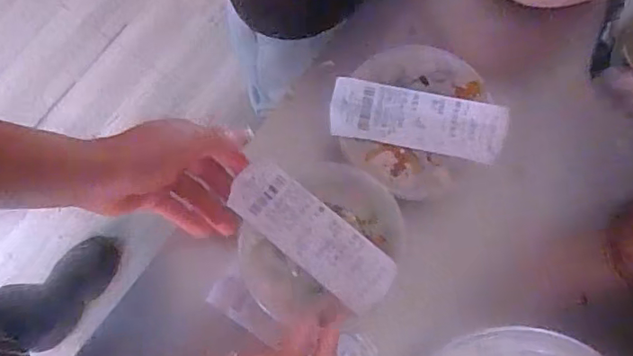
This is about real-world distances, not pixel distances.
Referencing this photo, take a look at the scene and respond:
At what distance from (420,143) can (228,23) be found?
3.871 ft

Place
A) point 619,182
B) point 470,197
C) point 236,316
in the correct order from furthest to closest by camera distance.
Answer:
point 470,197 > point 619,182 > point 236,316

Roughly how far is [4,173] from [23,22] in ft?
4.633

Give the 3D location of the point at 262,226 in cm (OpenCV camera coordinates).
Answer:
(-4.7, 4.2, 45.0)

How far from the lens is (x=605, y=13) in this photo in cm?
60.5

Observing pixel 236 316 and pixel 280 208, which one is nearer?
pixel 280 208

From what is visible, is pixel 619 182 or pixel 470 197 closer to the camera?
pixel 619 182

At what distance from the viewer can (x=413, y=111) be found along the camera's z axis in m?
0.473

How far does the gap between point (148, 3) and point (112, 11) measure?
124mm

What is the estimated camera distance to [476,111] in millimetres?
476

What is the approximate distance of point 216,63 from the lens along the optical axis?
161.1 cm

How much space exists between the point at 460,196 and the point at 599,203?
16.7 centimetres

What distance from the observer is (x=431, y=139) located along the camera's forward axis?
46.8cm

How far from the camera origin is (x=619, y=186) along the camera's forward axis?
0.631 metres

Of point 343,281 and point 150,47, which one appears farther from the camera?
point 150,47

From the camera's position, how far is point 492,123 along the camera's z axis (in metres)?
0.475

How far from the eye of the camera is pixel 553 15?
63.7 centimetres

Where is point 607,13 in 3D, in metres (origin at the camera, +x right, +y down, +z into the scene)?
(0.335, -0.190, 0.604)

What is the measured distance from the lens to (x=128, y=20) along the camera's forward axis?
4.939 feet

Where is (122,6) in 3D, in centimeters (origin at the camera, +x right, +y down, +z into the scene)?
(-56.5, -49.9, 152.8)

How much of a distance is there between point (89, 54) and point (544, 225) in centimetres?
137.2

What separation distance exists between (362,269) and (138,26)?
1.303m

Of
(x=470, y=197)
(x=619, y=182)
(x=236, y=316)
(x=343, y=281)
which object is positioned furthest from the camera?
(x=470, y=197)
